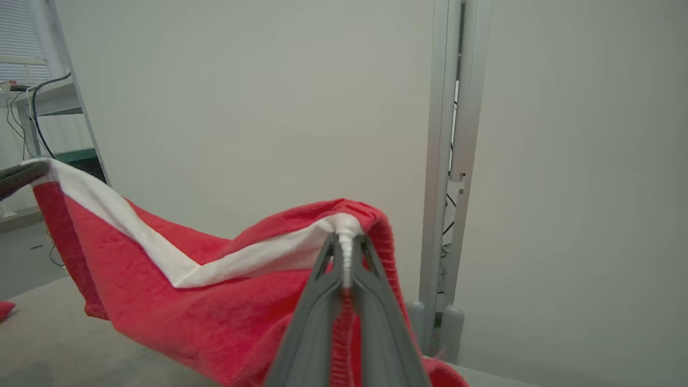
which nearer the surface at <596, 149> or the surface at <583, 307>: surface at <596, 149>
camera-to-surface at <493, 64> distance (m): 0.32
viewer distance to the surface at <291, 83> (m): 0.42
